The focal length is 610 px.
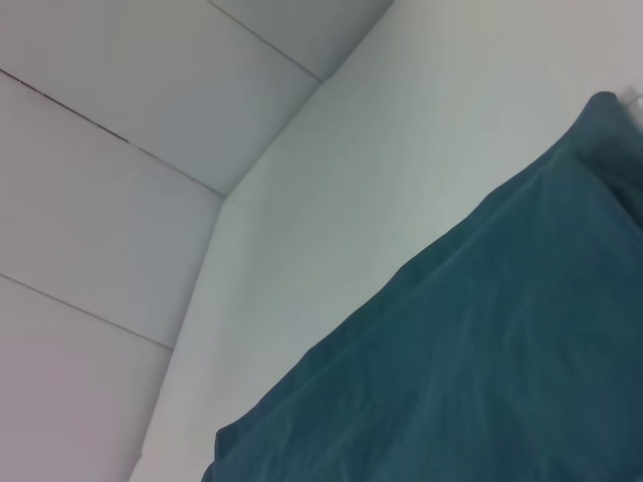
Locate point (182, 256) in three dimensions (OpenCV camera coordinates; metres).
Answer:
(-0.288, 0.026, 1.208)

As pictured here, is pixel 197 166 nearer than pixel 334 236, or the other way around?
pixel 334 236

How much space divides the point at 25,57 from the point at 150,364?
59.0 cm

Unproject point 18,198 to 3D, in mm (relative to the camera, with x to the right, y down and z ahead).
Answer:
(-535, -78, 1063)

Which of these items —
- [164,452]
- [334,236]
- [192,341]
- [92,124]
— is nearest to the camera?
[334,236]

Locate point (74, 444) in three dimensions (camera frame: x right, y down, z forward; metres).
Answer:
(-0.382, 0.304, 0.927)

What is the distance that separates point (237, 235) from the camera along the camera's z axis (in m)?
1.096

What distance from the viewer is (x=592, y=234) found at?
355mm

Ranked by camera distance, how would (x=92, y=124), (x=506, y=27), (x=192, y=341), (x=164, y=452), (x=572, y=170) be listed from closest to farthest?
(x=572, y=170) → (x=506, y=27) → (x=164, y=452) → (x=192, y=341) → (x=92, y=124)

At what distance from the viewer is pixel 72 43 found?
42.01 inches

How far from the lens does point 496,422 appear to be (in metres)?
0.351

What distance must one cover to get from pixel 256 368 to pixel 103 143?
0.695 metres

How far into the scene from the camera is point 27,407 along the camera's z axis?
0.912 meters

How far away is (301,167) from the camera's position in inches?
37.64

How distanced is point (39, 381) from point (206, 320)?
263mm

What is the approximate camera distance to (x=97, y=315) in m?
1.047

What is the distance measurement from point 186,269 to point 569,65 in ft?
2.918

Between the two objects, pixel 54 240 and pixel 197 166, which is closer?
pixel 54 240

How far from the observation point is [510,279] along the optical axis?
1.311 feet

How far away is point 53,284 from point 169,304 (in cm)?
20.2

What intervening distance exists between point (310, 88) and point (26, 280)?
0.582 meters

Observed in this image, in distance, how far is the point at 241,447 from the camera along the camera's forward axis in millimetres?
635

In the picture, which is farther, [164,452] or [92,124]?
[92,124]
